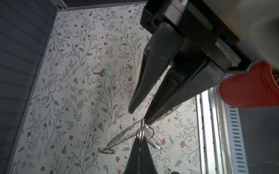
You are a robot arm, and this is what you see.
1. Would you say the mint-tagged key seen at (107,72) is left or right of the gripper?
My answer: left.
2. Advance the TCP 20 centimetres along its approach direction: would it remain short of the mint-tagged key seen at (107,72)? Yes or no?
Yes
